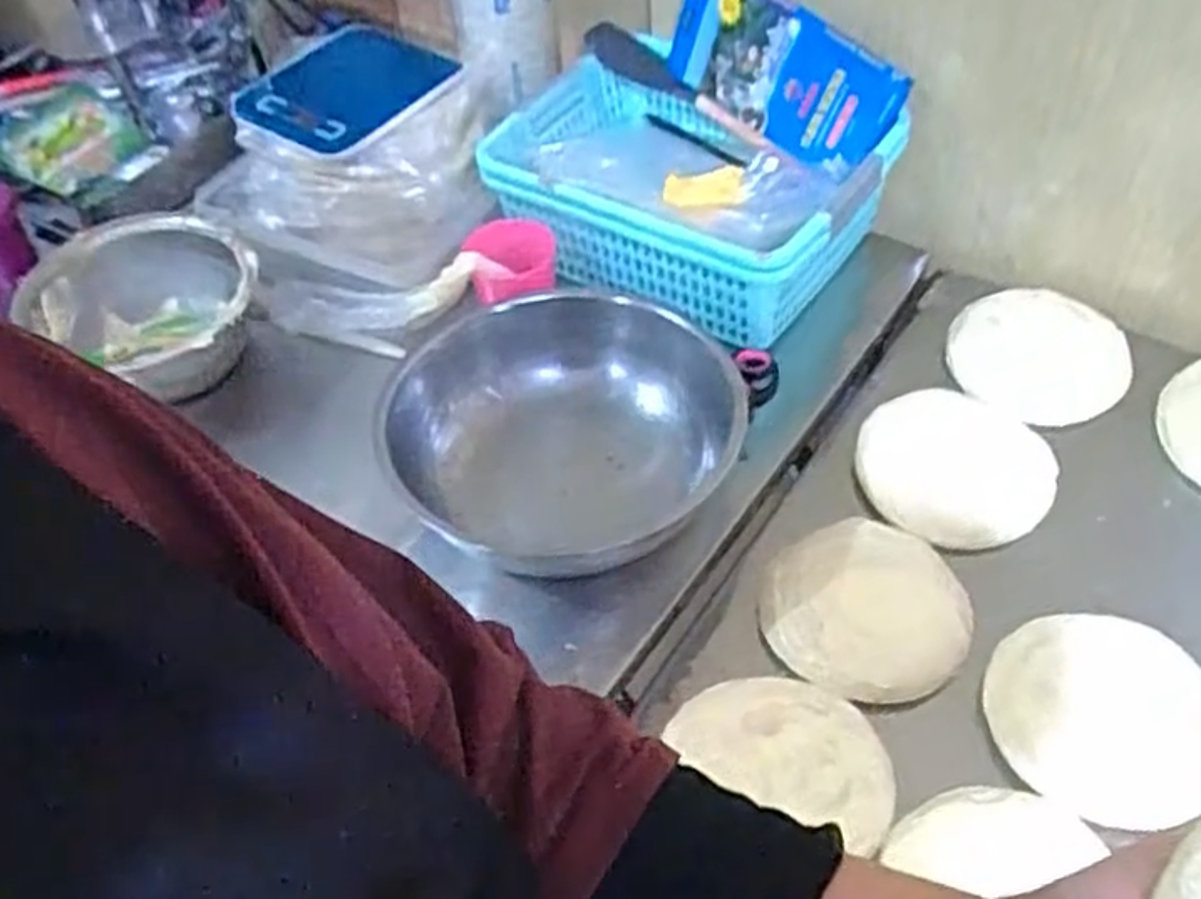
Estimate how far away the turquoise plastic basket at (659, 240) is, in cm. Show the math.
Endpoints: (478, 156), (875, 223)
Actual span ≈ 35.2 cm
Span in pixels = √((875 − 478)² + (223 − 156)²) = 403 px
Focal length ≈ 1040 px
Depth = focal length × actual span / span in pixels = 1040 × 35.2 / 403 = 90.8 cm
